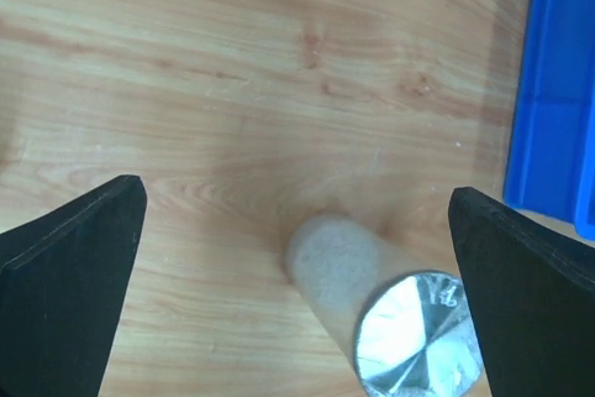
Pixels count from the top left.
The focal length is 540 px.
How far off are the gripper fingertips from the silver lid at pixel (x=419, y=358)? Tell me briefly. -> roughly 14.3 centimeters
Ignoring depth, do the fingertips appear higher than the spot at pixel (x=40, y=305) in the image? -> yes
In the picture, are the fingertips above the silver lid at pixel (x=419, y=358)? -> yes
